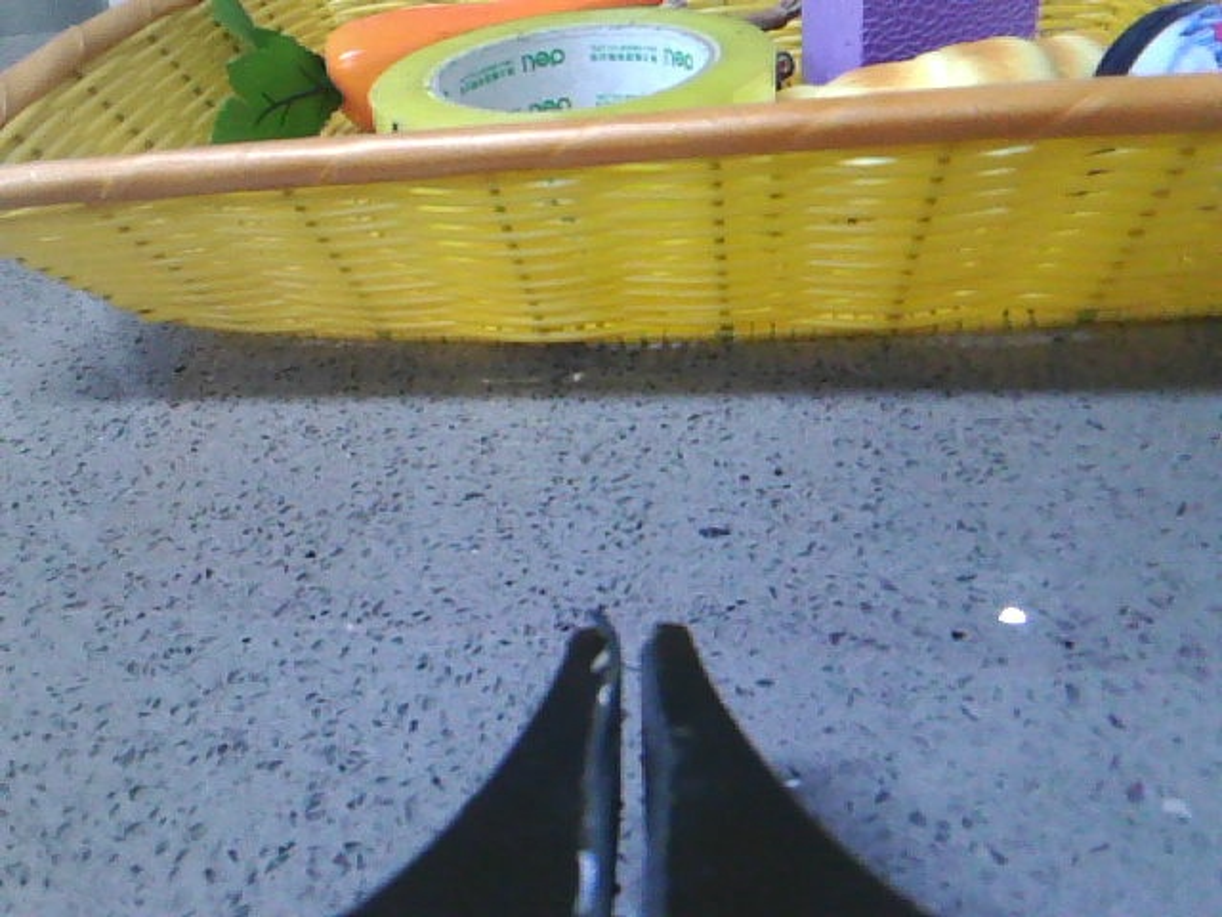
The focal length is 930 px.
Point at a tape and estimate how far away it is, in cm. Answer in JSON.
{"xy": [571, 69], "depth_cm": 30.0}
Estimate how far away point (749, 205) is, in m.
0.191
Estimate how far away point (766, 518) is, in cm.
19.4
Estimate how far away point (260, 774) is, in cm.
16.0
